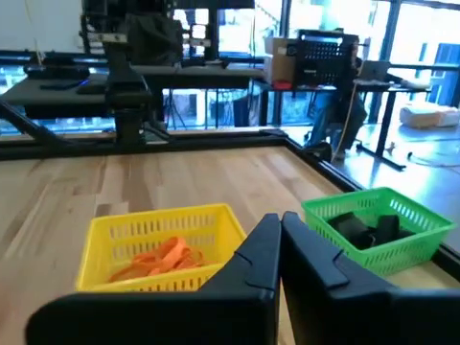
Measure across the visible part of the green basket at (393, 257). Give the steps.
Real size ≈ 14.9 cm
Edges: (324, 198), (431, 257)
Size in the image = √((431 - 324)² + (257 - 198)²) = 122 px
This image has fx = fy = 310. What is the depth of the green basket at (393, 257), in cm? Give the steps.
Distance = focal length × real size / size in the image = 310 × 14.9 / 122 = 37.9 cm
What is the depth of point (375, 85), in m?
2.775
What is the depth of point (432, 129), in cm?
448.4
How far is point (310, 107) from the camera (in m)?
3.782
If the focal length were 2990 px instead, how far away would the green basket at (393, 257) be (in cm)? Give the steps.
Distance = focal length × real size / size in the image = 2990 × 14.9 / 122 = 365.2 cm
